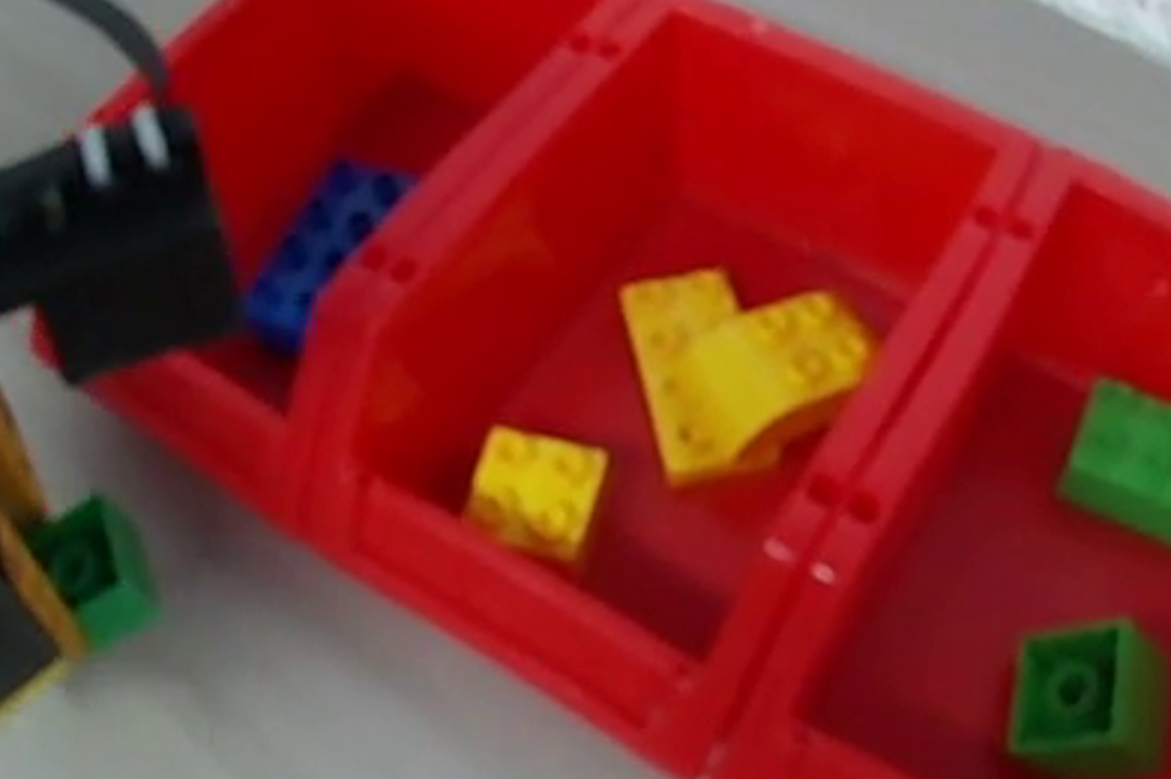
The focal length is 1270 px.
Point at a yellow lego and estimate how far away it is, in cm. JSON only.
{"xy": [534, 486], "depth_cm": 32.9}
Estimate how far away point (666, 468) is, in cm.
35.4
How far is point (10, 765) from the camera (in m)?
0.314
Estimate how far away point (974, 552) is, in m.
0.340
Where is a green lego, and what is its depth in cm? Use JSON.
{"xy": [1151, 468], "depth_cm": 32.7}
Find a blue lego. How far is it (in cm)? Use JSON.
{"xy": [277, 304], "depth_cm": 36.3}
